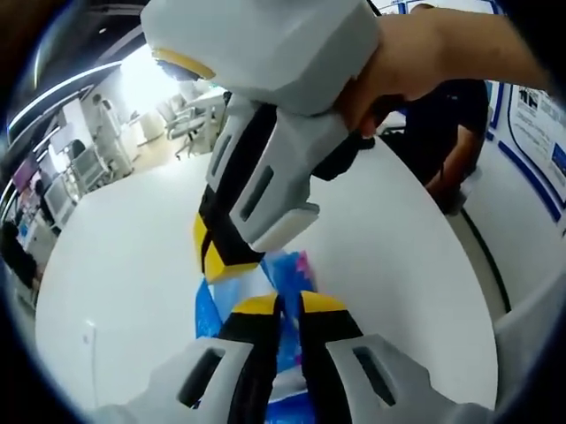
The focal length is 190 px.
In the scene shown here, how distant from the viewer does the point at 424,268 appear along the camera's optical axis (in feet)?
0.563

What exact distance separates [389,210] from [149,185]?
0.503 m

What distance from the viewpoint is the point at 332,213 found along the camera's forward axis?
248 mm

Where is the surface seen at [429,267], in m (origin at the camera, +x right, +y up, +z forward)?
(0.167, -0.068, 0.170)

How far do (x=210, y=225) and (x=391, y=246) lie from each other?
0.654ft

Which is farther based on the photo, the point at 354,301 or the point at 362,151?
the point at 362,151

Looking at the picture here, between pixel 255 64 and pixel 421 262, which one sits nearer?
pixel 255 64

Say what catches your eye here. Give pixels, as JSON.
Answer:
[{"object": "seated person", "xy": [447, 124]}, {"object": "white tabletop", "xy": [114, 265]}]

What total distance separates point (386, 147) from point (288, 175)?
0.401 metres

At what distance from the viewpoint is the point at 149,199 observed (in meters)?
0.320

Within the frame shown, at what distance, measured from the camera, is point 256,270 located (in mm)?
196

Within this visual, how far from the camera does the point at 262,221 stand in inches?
3.02

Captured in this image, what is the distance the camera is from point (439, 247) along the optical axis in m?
0.185

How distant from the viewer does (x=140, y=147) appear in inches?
118.86

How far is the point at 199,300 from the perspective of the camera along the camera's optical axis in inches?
4.77

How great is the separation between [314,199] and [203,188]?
7.93 inches

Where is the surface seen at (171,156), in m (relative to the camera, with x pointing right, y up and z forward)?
(-1.748, 0.790, 2.269)

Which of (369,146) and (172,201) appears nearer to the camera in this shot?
(172,201)
